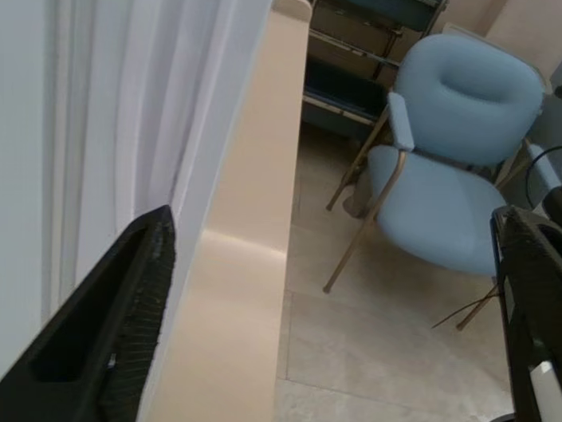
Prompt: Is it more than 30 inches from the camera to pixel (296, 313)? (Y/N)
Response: Y.

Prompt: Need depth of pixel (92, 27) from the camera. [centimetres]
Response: Pixel (92, 27) lies at roughly 13 centimetres from the camera.

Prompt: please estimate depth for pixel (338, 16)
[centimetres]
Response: Along the camera's viewing axis, pixel (338, 16) is 207 centimetres out.

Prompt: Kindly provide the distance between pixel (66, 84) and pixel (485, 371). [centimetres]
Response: The Euclidean distance from pixel (66, 84) to pixel (485, 371) measures 201 centimetres.

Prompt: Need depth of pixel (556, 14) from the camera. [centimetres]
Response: The z-distance from the camera to pixel (556, 14) is 197 centimetres.

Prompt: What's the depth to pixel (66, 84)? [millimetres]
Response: Relative to the camera, pixel (66, 84) sits at a depth of 142 millimetres.

